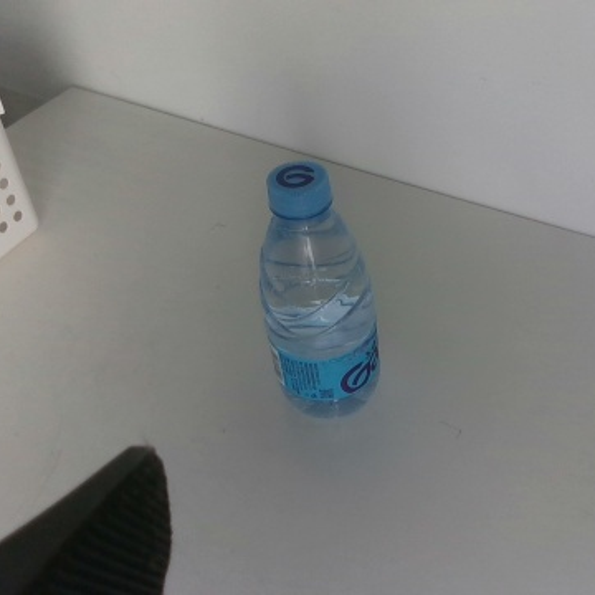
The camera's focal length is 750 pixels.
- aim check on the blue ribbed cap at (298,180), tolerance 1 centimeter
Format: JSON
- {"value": false}
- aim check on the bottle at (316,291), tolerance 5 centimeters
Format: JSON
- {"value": false}
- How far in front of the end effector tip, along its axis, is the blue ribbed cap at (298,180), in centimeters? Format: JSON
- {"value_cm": 26.4}
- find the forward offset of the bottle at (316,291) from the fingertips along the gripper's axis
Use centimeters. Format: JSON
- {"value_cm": 27.0}
